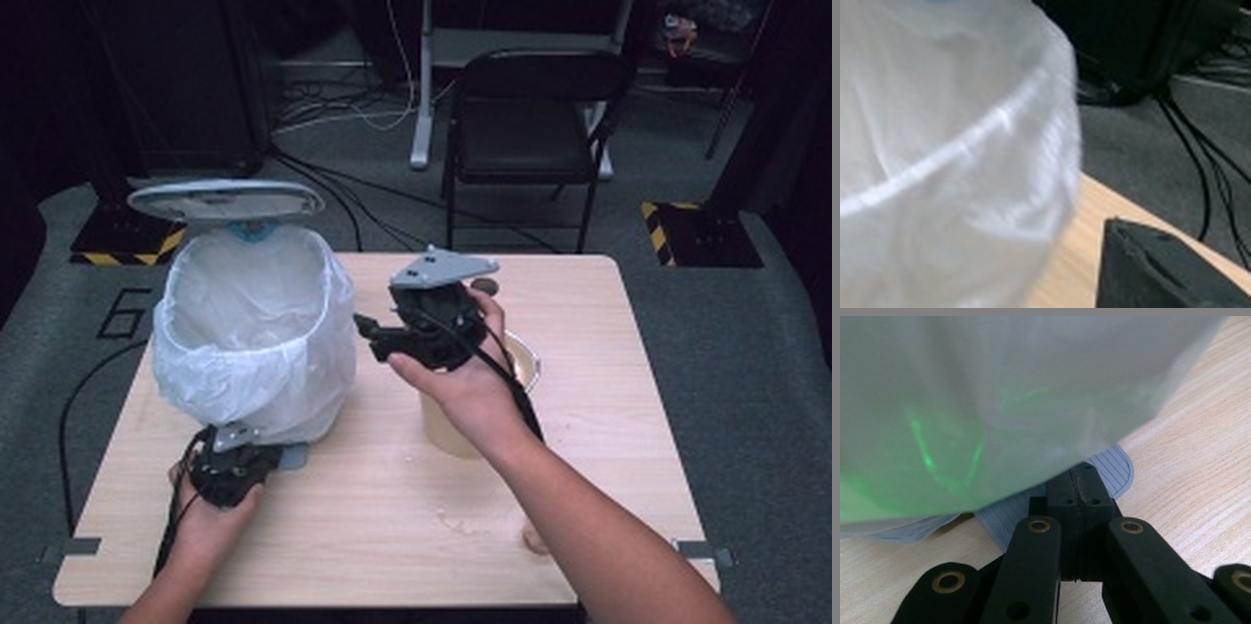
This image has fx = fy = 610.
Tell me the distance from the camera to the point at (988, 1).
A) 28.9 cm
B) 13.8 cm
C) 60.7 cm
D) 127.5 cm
A
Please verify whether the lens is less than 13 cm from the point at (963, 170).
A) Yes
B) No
B
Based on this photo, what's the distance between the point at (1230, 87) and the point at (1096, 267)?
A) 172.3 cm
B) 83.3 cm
A
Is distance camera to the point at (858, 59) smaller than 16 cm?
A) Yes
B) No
B
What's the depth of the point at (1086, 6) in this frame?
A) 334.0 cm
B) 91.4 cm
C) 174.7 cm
C
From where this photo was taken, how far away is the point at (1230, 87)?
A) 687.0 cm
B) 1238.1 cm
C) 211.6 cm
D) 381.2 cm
C
